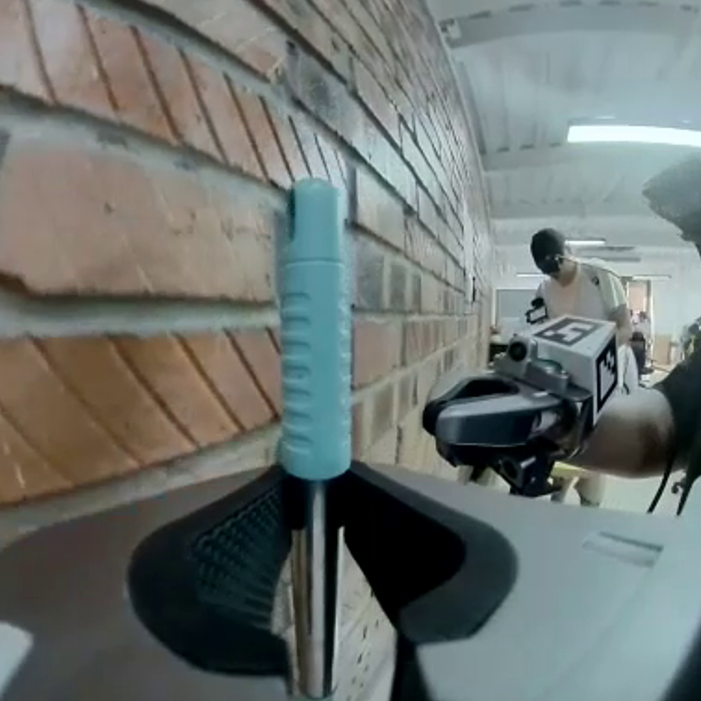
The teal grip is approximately 2.3 cm in width.
